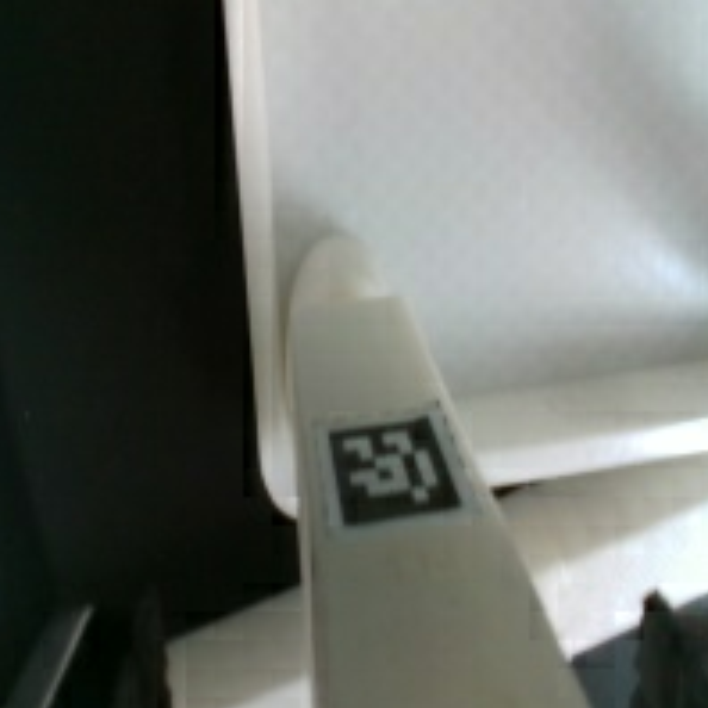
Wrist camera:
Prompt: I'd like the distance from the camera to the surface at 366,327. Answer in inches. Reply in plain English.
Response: In this image, the depth of the surface at 366,327 is roughly 5.5 inches.

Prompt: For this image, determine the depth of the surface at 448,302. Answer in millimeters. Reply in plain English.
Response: The surface at 448,302 appears at a camera distance of 191 millimeters.

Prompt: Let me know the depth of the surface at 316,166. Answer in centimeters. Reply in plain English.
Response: The z-distance from the camera to the surface at 316,166 is 17.9 centimeters.

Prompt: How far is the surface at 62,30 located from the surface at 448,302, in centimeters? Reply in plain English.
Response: Straight-line distance, the surface at 62,30 to the surface at 448,302: 12.8 centimeters.

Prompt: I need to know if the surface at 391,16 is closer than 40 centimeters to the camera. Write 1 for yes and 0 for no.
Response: 1

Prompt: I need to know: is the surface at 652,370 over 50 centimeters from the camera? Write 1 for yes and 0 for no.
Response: 0

